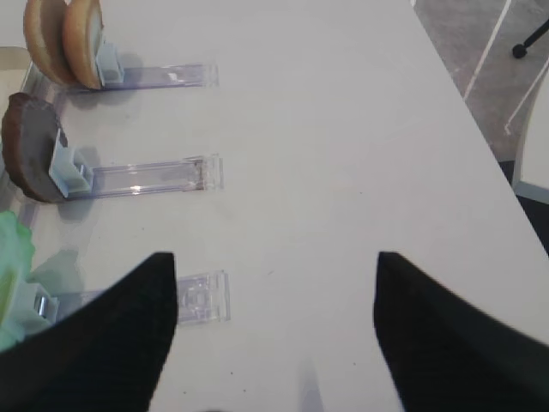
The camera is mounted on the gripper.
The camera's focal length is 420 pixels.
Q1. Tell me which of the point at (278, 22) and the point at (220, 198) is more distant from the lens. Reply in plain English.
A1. That would be the point at (278, 22).

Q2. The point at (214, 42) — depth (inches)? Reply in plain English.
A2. The camera is 21 in from the point at (214, 42).

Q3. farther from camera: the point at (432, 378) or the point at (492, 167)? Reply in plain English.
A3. The point at (492, 167) is the farther one.

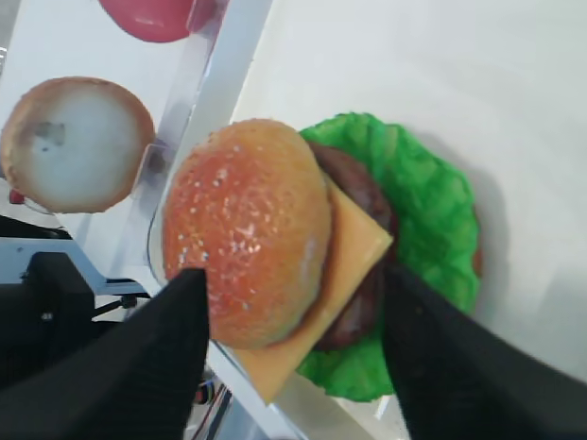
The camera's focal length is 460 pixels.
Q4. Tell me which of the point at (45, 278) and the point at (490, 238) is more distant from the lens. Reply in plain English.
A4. That would be the point at (45, 278).

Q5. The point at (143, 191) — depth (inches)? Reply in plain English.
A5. The camera is 13 in from the point at (143, 191).

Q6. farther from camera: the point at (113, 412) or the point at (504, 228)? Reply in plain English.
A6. The point at (504, 228) is the farther one.

